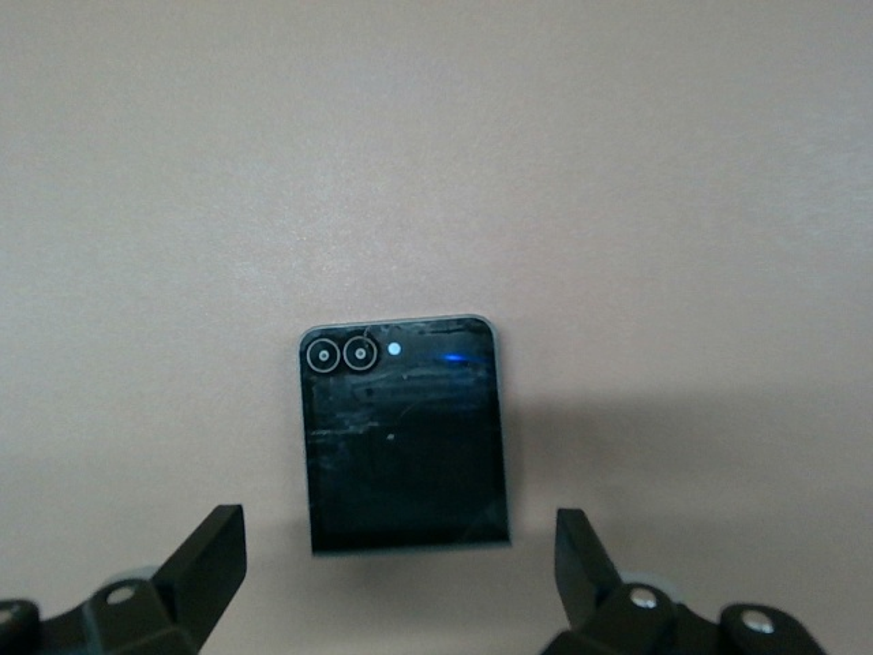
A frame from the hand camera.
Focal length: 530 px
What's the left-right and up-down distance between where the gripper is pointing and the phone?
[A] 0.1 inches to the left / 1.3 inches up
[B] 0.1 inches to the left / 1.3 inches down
A
